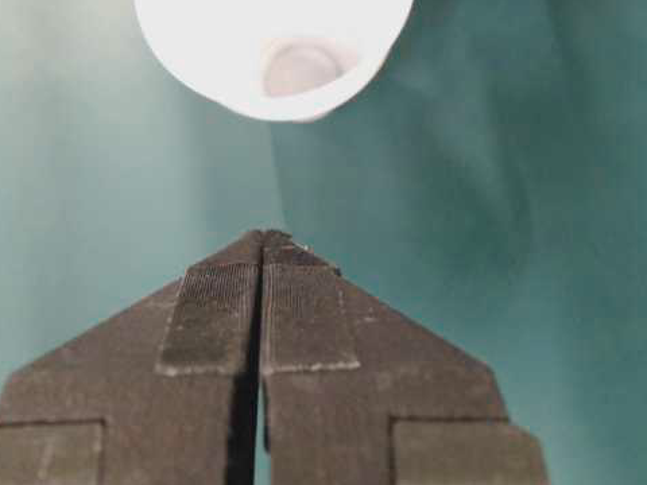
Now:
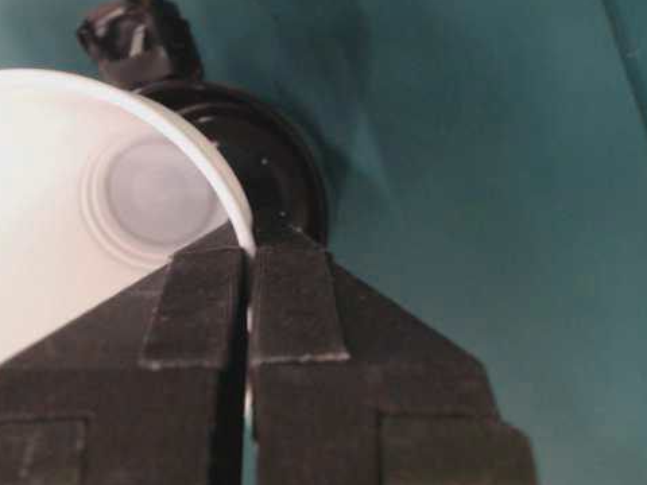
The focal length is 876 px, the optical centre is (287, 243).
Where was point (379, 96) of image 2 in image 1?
out of view
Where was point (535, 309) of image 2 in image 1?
[560, 12]
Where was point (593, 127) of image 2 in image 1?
out of view
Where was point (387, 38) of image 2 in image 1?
out of view
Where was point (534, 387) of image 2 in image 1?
[553, 83]
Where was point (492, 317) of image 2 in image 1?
[519, 14]
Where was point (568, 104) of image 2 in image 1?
out of view
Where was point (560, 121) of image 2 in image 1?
out of view
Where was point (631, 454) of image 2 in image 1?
[644, 158]
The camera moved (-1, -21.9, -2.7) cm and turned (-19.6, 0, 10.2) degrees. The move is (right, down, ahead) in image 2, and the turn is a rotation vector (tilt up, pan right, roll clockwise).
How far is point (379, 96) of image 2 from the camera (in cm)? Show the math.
Same point in image 1: out of view, so can't triangulate
Depth by eye ≈ 28.4 cm
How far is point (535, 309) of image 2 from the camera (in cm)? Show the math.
Same point in image 1: (560, 12)
Lens distortion: small
With the camera's turn undone = (560, 12) rotated by (19.6, 0, -10.2) degrees = (526, -412)
Disparity in y = -412 - 309 = -721 px
Pixels from centre = -412 - 243 = -655 px
Depth = (focal length * move down - pixels from centre * move ahead) / disparity = (876 * (-21.9) - (-655) * (-2.7)) / (-721) = (-19184.4 - 1768.5) / (-721) = -20952.9 / (-721) = 29.1 cm
